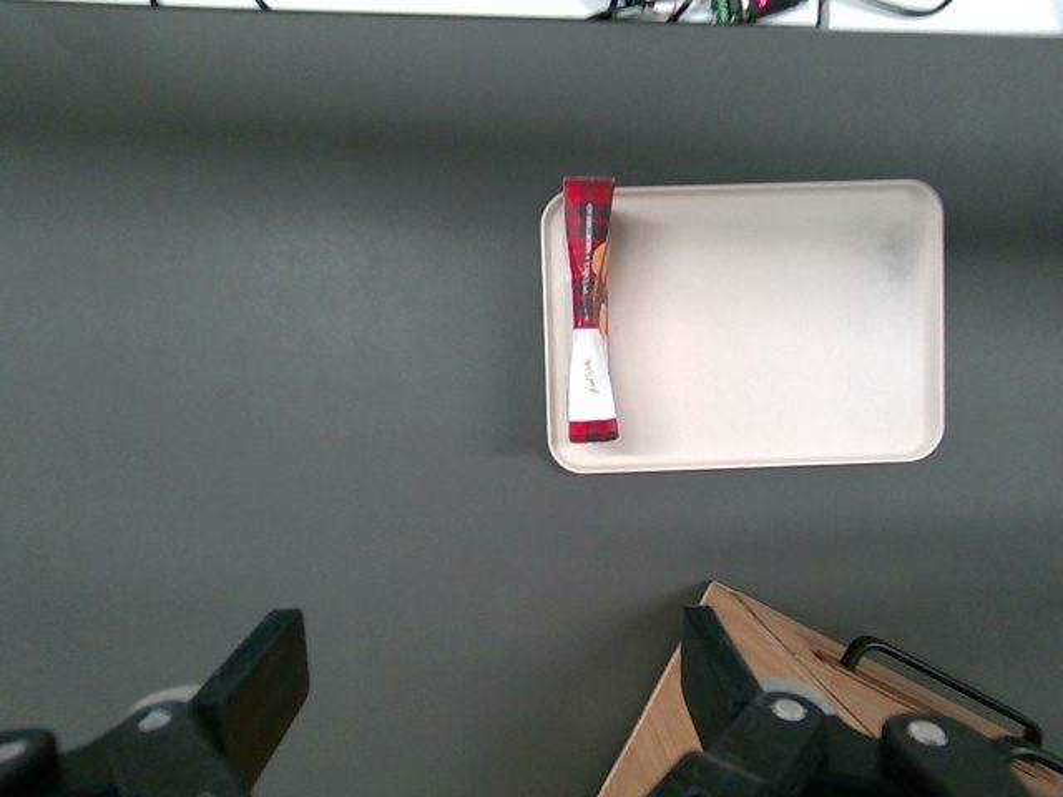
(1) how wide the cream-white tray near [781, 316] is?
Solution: 26.4 centimeters
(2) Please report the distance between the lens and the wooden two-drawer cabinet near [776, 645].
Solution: 46.8 centimeters
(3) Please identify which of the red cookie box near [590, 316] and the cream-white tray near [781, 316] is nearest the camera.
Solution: The red cookie box
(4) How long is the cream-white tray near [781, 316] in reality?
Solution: 37.9 centimeters
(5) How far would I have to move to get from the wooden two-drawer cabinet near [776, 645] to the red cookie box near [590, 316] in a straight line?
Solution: 28.0 centimeters
